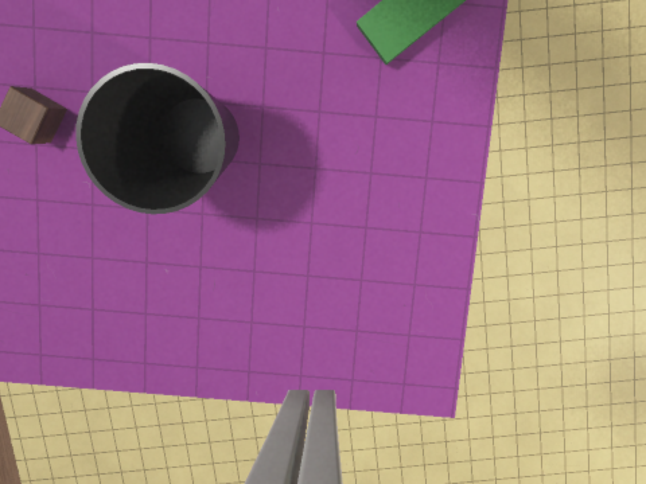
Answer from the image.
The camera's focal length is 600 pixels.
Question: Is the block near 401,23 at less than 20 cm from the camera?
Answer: no

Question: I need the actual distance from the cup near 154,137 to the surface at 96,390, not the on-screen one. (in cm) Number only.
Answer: 23.1

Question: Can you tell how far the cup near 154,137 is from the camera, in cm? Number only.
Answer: 47.1

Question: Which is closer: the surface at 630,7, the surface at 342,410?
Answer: surface at 630,7

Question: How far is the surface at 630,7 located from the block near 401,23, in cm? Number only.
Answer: 17.9

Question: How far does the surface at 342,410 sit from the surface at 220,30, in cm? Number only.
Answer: 33.3

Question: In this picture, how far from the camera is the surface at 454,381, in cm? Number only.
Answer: 51.4

